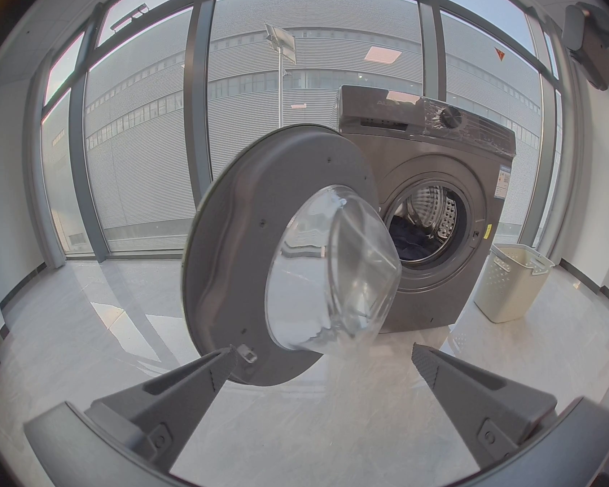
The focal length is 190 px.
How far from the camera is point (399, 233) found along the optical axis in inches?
27.24

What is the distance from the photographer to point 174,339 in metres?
0.680

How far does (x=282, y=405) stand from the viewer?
46.4 centimetres

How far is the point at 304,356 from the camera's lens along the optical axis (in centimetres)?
30.1

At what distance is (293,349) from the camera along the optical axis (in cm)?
26.3

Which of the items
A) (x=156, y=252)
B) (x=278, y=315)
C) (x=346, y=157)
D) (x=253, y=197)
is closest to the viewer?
(x=253, y=197)

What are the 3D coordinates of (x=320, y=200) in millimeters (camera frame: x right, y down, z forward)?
(20, -53, 230)

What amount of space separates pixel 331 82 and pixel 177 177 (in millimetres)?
1183

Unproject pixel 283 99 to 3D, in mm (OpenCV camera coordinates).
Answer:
(-144, -874, 972)

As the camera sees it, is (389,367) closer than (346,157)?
No

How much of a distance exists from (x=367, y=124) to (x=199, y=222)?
0.430 meters

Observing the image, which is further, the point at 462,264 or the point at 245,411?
the point at 462,264

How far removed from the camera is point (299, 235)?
21.0 centimetres

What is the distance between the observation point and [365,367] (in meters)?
0.566

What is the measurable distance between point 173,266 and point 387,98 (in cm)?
160.2

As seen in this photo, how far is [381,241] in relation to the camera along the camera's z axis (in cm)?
30.5

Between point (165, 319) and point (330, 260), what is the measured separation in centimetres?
100.4

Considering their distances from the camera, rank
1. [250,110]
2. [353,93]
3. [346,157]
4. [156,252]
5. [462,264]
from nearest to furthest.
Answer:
1. [346,157]
2. [353,93]
3. [462,264]
4. [250,110]
5. [156,252]

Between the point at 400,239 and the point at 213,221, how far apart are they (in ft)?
2.315

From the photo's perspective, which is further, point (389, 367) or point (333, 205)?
point (389, 367)

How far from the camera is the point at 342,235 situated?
9.30 inches

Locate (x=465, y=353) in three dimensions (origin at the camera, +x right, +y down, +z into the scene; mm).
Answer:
(664, 454, 526)

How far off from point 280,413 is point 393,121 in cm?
86.3
